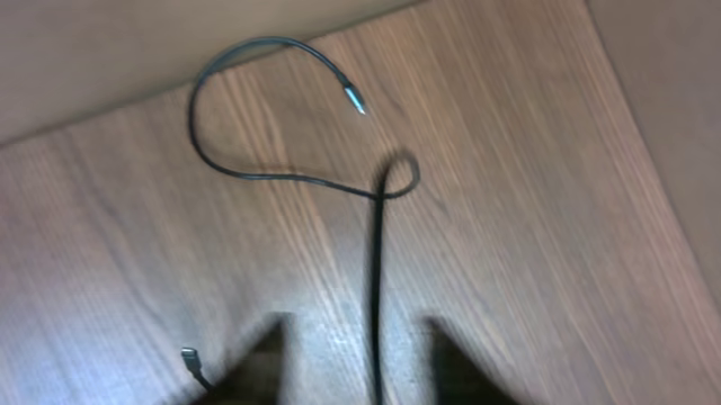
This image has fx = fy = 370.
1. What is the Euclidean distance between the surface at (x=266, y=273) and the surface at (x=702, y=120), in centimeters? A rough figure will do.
45 cm
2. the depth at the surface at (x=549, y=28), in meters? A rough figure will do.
0.41 m
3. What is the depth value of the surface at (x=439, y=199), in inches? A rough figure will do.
15 in
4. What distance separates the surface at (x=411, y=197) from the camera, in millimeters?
372 mm
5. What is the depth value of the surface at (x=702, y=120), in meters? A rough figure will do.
0.36 m
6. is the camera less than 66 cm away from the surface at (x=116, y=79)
yes
